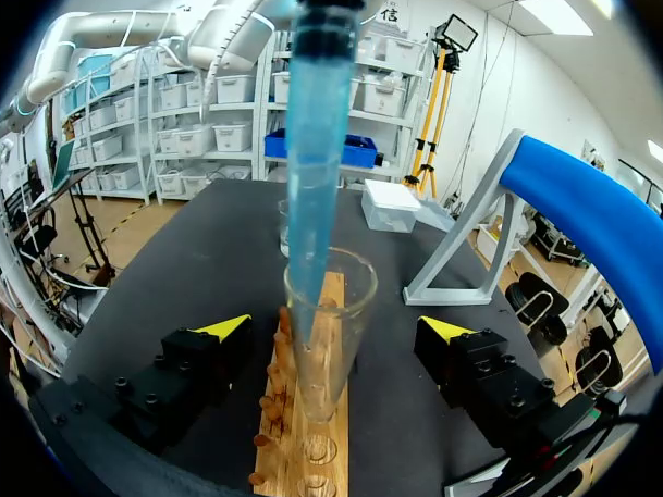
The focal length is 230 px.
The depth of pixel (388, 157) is 6.7 ft.
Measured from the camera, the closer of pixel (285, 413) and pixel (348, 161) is pixel (285, 413).
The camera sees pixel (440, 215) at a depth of 1.7 ft.
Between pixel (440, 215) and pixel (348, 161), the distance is 4.1 ft.
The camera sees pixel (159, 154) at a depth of 5.3 ft.
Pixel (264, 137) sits 5.1 ft from the camera.
